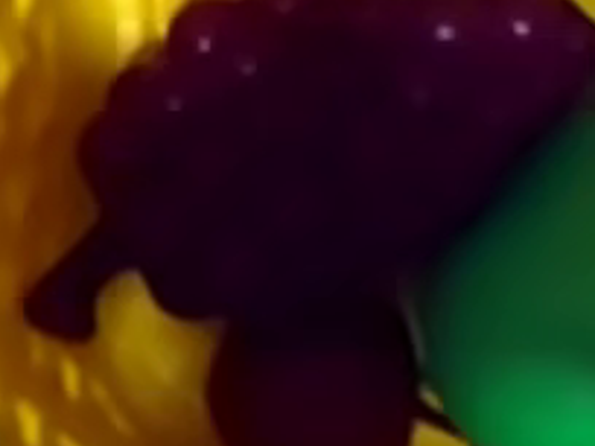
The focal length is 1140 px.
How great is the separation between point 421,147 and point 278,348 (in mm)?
52

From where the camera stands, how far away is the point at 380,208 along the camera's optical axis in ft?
0.708

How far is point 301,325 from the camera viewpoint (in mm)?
231

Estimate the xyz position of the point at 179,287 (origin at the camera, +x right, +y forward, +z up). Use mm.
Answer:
(-23, 222, -13)

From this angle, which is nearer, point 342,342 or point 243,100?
point 243,100

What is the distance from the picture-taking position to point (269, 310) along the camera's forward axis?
225 mm

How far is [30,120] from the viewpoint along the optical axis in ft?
0.737

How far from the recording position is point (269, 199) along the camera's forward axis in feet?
0.705

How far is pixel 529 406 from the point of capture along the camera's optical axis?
21.5 centimetres

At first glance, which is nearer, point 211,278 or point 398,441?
point 211,278

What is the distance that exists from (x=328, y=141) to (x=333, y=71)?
13 mm

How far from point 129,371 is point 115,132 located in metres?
0.062

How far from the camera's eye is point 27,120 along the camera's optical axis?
22.5 centimetres

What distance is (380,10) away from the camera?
21.3cm

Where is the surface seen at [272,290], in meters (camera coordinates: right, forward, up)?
(-0.005, 0.221, -0.013)

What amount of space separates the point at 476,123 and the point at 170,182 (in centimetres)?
6.0
